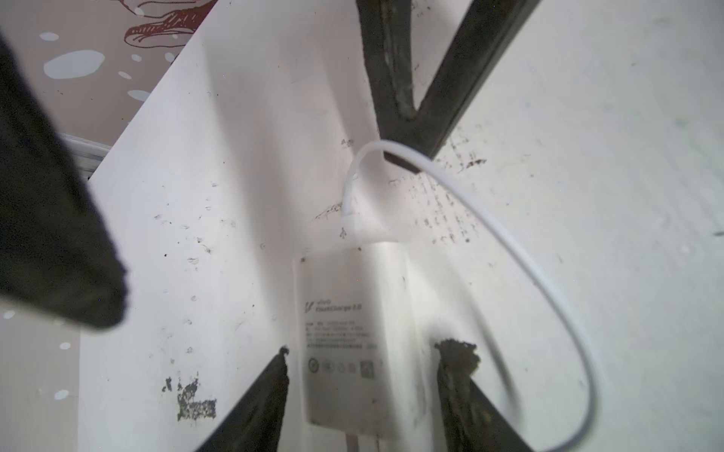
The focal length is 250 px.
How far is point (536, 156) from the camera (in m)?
0.090
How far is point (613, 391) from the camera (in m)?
0.074
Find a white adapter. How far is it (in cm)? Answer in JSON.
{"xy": [363, 387], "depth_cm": 8.5}
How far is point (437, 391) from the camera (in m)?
0.097
